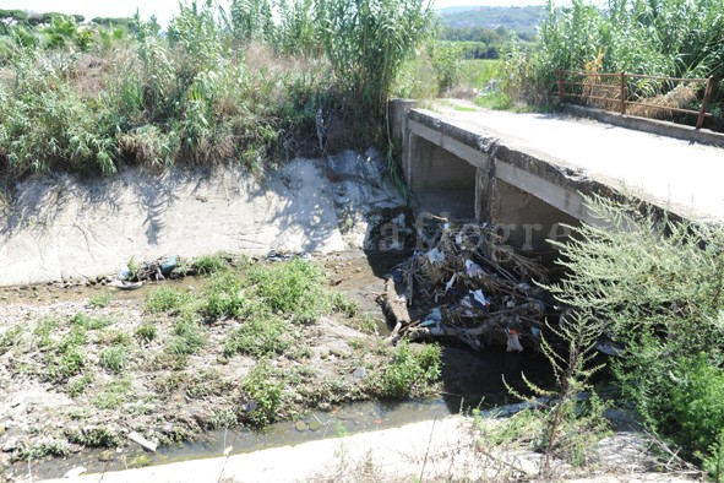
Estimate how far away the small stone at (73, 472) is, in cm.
525.4
